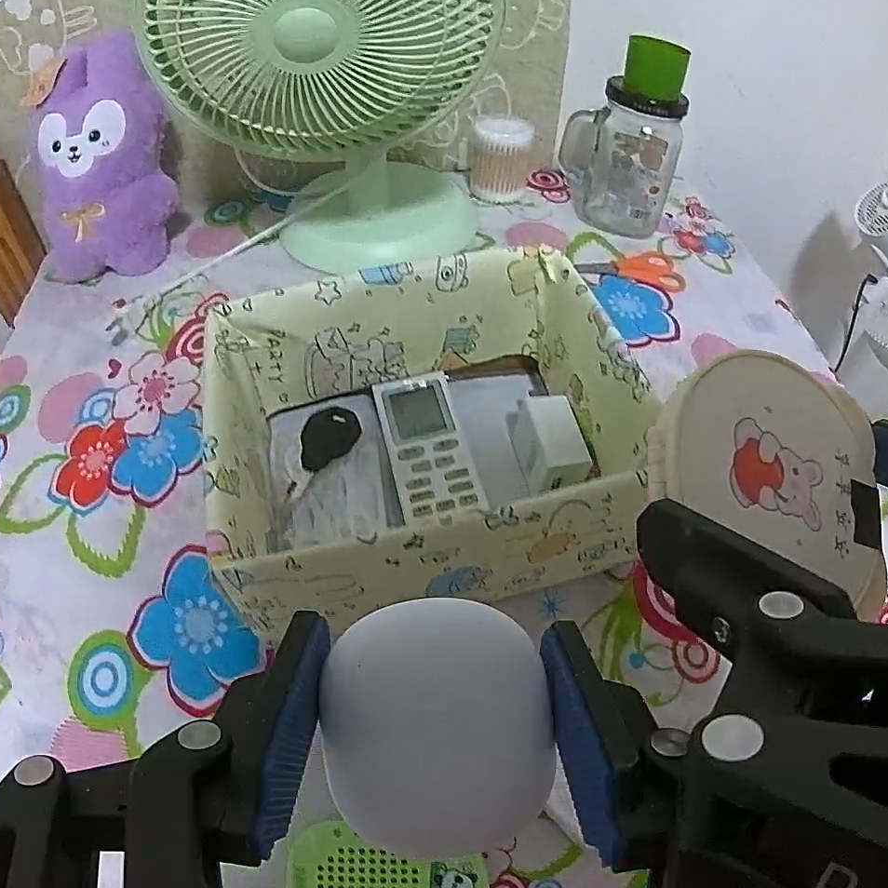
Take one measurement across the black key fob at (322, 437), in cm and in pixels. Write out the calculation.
True span ≈ 3.5 cm
Opposite edges: (299, 452), (357, 417)
Apparent span = √((357 - 299)² + (452 - 417)²) = 68 px
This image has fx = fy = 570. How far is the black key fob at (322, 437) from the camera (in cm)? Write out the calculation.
Distance from the camera = focal length · true span / apparent span = 570 · 3.5 / 68 = 29.3 cm
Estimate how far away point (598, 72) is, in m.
0.451
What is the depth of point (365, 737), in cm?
9.9
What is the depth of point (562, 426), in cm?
29.6
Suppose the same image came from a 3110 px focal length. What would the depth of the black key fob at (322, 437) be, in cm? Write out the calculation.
Distance from the camera = focal length · true span / apparent span = 3110 · 3.5 / 68 = 160.1 cm
